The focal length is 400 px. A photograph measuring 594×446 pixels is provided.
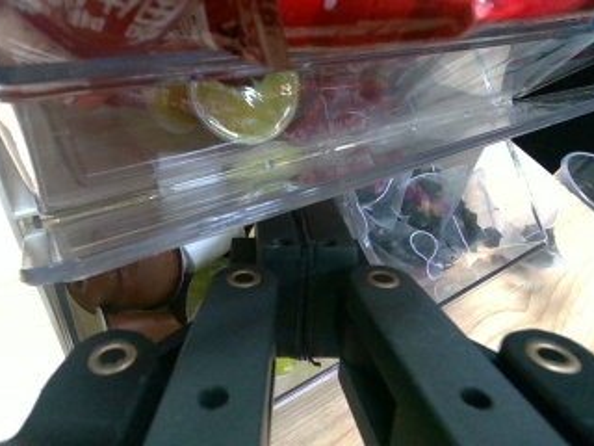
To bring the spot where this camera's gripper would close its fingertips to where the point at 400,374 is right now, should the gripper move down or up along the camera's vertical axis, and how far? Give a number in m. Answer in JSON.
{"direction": "down", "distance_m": 0.019}

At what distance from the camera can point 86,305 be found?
146 mm

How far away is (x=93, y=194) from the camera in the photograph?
4.24 inches

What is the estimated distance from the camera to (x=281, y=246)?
0.087 meters

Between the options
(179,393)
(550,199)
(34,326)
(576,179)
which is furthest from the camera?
(550,199)

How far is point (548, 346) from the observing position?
0.063m

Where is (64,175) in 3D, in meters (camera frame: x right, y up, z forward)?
(-0.064, 0.013, 0.105)

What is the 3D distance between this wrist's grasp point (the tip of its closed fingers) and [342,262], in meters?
0.027

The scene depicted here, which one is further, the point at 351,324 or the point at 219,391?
the point at 351,324

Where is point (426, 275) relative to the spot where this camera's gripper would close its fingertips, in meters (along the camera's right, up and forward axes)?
(0.073, -0.028, 0.126)

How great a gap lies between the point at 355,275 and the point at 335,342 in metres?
0.018

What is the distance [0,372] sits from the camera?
193 mm

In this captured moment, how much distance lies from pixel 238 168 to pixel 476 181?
0.186m

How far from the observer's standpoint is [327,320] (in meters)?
0.088

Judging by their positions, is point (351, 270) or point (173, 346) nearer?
point (173, 346)

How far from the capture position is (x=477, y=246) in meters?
0.258

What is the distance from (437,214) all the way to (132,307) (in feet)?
0.617

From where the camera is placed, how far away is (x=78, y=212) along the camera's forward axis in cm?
10.4

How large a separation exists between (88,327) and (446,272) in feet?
0.631

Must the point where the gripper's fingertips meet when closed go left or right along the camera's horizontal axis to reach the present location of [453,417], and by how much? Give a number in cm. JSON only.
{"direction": "right", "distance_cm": 1.8}

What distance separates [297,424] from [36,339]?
15.1 cm

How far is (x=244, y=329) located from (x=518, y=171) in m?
0.248

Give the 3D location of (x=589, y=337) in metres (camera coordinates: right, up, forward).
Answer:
(0.223, -0.088, 0.326)

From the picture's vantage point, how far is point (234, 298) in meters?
0.072

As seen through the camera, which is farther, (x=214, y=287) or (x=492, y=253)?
(x=492, y=253)

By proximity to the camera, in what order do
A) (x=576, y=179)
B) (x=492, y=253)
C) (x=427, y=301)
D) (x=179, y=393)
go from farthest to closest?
(x=576, y=179)
(x=492, y=253)
(x=427, y=301)
(x=179, y=393)

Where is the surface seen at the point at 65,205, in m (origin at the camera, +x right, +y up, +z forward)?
(-0.062, 0.005, 0.103)
